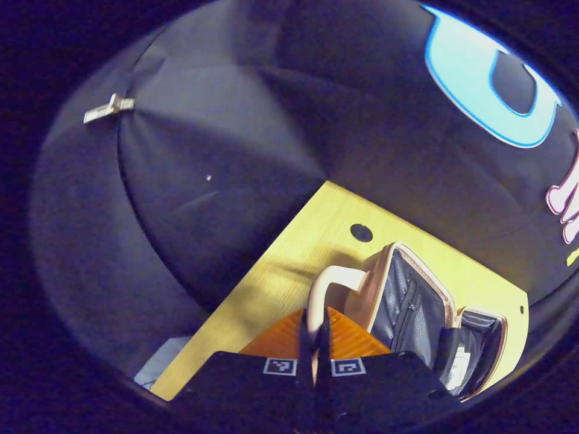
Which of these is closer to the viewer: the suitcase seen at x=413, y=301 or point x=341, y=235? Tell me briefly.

The suitcase seen at x=413, y=301.

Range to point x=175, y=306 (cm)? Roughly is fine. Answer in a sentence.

It's roughly 39 cm from the lens.

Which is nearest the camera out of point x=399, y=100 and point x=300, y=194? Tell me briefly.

Looks like point x=399, y=100.

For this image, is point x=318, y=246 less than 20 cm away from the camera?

nope

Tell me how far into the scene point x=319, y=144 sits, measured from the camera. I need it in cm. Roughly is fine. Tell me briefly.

Around 37 cm.

